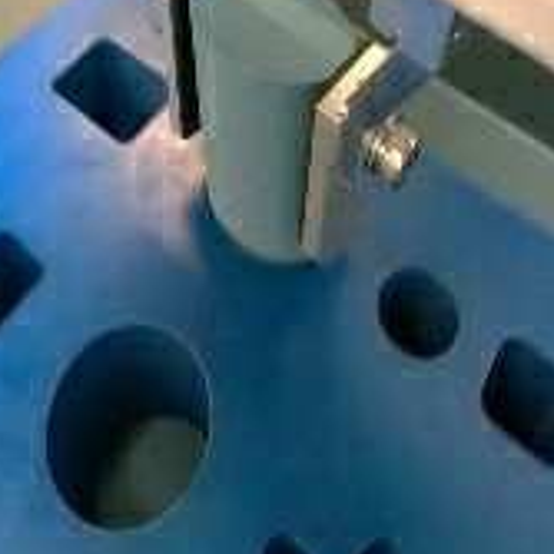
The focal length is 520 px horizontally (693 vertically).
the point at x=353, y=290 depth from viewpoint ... 15 centimeters
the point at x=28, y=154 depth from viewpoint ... 17 centimeters
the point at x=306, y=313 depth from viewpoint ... 15 centimeters
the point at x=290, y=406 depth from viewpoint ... 14 centimeters
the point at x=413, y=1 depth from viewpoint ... 10 centimeters
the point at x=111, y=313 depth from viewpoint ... 15 centimeters
